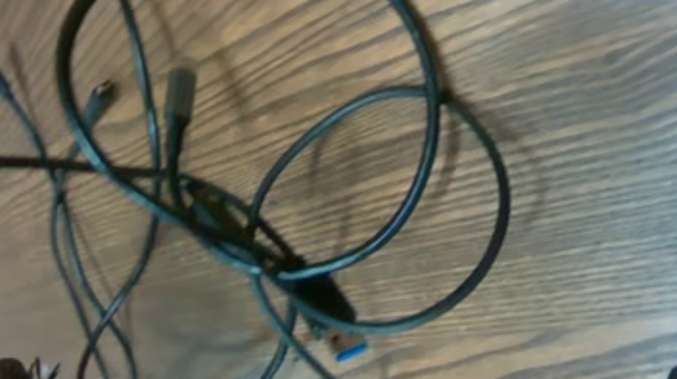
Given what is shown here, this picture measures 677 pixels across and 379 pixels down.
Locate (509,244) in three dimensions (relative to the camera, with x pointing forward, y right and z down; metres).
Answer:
(0.231, 0.064, 0.020)

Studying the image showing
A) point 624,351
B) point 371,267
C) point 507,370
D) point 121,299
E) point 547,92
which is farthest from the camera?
point 121,299

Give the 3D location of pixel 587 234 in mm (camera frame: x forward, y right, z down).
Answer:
(212, 86, 15)

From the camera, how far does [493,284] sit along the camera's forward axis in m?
0.243

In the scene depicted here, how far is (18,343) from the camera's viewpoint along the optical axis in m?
0.558

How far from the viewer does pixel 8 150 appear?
428mm

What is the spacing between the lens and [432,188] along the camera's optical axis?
0.241 metres

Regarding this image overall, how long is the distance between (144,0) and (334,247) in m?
0.146

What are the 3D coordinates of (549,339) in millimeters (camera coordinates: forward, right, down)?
(238, 81, 58)

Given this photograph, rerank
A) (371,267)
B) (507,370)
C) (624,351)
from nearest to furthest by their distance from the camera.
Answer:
(624,351), (507,370), (371,267)

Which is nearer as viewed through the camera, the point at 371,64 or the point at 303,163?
the point at 371,64

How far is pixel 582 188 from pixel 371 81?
0.284ft

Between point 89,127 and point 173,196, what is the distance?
0.075 m

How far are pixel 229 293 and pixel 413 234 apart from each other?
133 mm

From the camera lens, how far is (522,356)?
24.9 cm

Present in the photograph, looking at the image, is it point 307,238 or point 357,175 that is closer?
point 357,175

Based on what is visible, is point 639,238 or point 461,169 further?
point 461,169

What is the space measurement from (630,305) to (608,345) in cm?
2.0

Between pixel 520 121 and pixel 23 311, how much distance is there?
1.524 feet

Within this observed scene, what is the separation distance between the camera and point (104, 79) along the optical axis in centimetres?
33.5

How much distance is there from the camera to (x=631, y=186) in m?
0.197

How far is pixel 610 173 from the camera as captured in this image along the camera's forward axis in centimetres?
19.9

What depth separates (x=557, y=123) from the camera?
20.3cm
